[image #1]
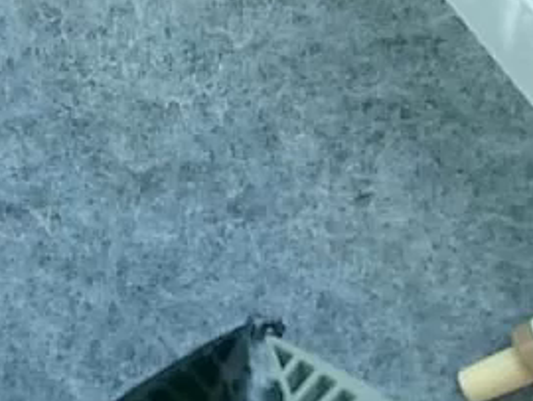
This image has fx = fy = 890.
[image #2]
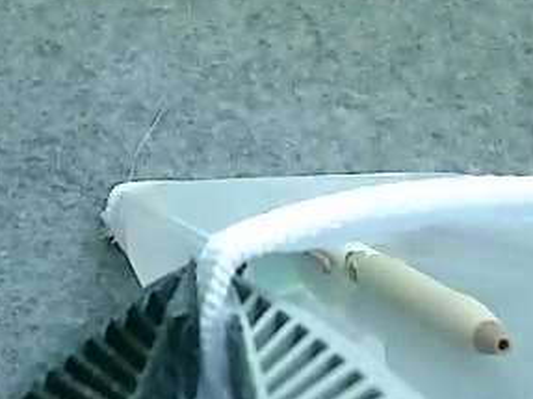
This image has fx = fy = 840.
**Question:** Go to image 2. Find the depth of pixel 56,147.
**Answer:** 13.8 inches

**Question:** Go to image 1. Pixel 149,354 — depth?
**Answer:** 5.7 inches

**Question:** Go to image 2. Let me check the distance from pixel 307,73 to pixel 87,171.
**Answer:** 4.4 inches

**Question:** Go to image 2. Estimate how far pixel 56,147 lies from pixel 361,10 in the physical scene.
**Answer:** 6.3 inches

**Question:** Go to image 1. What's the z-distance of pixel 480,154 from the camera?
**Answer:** 5.6 inches

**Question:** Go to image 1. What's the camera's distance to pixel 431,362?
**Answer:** 5.4 inches

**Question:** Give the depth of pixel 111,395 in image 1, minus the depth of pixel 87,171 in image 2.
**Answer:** -8.0 inches

